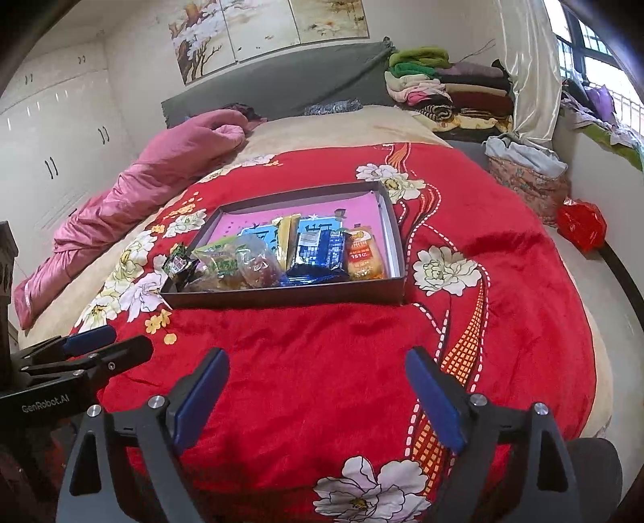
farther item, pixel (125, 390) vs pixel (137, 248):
Pixel (137, 248).
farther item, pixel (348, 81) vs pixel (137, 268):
Pixel (348, 81).
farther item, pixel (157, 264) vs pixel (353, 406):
Pixel (157, 264).
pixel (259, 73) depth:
1512 mm.
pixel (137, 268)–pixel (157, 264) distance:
60 mm.
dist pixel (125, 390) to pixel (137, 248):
317 mm.
